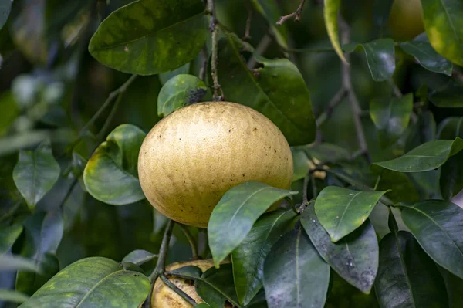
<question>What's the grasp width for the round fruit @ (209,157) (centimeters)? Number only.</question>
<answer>11.7</answer>
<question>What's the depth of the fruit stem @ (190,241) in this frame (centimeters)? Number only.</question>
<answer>83.0</answer>
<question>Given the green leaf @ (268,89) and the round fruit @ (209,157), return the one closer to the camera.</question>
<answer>round fruit</answer>
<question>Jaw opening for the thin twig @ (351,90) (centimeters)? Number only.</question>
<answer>0.8</answer>
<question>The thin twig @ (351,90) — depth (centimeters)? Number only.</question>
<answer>114.3</answer>
